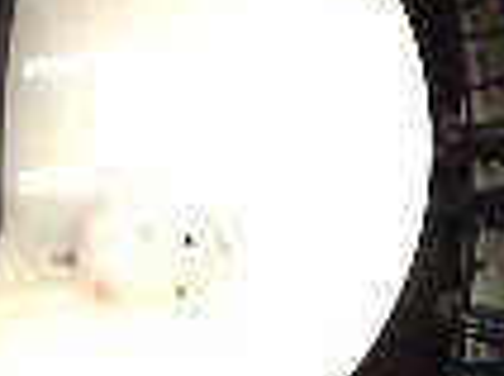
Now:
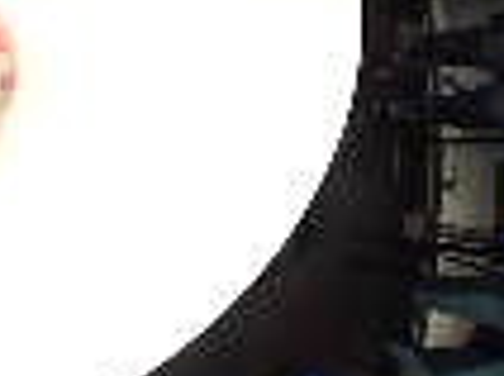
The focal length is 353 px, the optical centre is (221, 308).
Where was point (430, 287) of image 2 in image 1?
[458, 369]
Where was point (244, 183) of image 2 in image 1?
[341, 320]
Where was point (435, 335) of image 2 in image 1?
out of view
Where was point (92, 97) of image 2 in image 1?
[254, 265]
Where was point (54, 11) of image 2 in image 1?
[232, 195]
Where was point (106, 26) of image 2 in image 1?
[265, 208]
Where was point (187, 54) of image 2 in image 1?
[314, 229]
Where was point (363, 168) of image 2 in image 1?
hidden
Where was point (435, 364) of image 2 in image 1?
out of view
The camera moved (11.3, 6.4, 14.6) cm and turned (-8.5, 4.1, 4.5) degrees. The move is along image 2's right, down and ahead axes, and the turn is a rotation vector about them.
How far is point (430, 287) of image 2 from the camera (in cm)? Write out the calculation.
Match in image 1: (458, 369)
Lens distortion: too large to triangulate
Estimated depth: about 122.7 cm
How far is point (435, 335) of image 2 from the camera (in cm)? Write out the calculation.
Match in image 1: out of view, so can't triangulate
Estimated depth: about 209.5 cm
